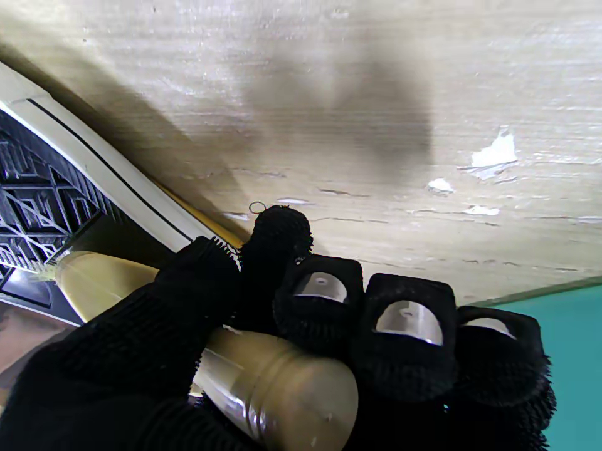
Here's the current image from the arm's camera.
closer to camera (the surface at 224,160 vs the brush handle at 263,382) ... The brush handle at 263,382.
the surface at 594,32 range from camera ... 8.3 cm.
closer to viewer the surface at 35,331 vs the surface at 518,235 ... The surface at 518,235.
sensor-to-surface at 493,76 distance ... 9.9 cm.
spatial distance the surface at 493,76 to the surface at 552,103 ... 2.0 cm.
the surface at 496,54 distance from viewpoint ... 9.4 cm.
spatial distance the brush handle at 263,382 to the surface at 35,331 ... 79.9 cm.
